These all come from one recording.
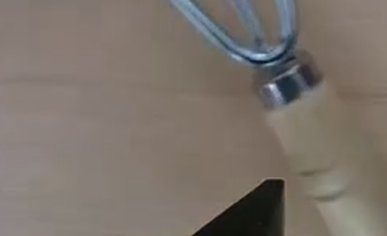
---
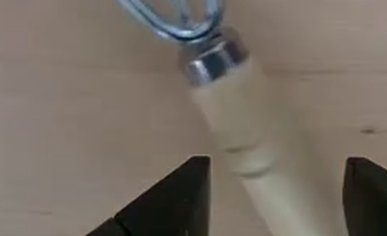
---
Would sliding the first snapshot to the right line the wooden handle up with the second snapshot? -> No
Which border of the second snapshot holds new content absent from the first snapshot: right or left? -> Right
